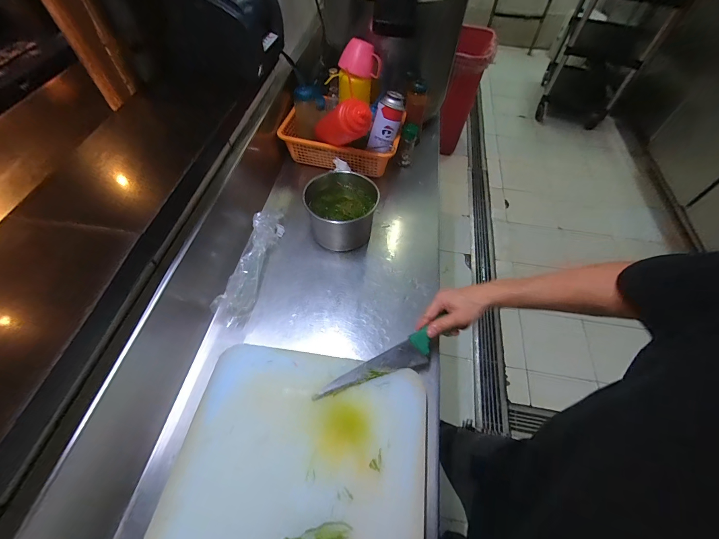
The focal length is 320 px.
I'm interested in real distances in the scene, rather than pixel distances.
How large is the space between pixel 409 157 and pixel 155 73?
0.62 m

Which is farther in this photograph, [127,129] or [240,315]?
[127,129]

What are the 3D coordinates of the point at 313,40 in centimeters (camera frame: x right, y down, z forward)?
(-13.6, -67.4, 93.1)

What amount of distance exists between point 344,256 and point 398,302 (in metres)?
0.16

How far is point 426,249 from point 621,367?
1.14 meters

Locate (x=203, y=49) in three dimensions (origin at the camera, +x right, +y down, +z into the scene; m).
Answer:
(-0.307, -0.431, 0.620)

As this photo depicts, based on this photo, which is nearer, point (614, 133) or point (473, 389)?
point (473, 389)

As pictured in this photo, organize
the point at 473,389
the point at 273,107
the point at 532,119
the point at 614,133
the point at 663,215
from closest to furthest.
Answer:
the point at 273,107 → the point at 473,389 → the point at 663,215 → the point at 614,133 → the point at 532,119

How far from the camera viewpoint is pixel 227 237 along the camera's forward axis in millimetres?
666

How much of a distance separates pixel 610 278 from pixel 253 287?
56.7 centimetres

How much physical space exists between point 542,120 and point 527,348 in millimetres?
1605

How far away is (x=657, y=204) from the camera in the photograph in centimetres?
164.5

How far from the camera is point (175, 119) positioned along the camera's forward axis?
2.555 feet

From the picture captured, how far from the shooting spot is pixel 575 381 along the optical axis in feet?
4.30

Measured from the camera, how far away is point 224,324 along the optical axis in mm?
582

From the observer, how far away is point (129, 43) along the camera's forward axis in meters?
0.66

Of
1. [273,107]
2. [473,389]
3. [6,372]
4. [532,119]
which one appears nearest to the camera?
[6,372]

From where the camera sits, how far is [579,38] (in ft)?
6.01

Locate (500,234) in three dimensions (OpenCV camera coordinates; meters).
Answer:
(0.806, -0.199, 1.815)

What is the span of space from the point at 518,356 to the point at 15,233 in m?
1.62

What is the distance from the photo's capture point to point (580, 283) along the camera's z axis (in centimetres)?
44.6

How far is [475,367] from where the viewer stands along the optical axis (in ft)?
4.56

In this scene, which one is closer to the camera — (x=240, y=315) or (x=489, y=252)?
(x=240, y=315)
